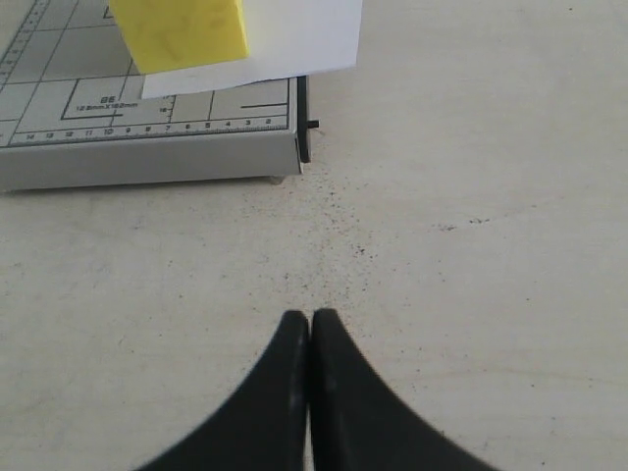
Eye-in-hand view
How much deeper does the spot at (368, 199) sit in the image than the spot at (472, 347)?
Answer: Around 4.9 cm deeper.
Let me know the depth of the spot at (514, 129).
Answer: The spot at (514, 129) sits about 27.0 cm away.
Camera distance of the spot at (179, 204)?
Answer: Looks like 26.0 cm.
Report the depth value at the spot at (511, 146).
Answer: About 26.2 cm from the camera.
What's the camera depth reading for the spot at (411, 374)?
Answer: The depth is 19.7 cm.
Estimate the distance between the camera and the spot at (172, 401).
Answer: 20.0 cm or so.
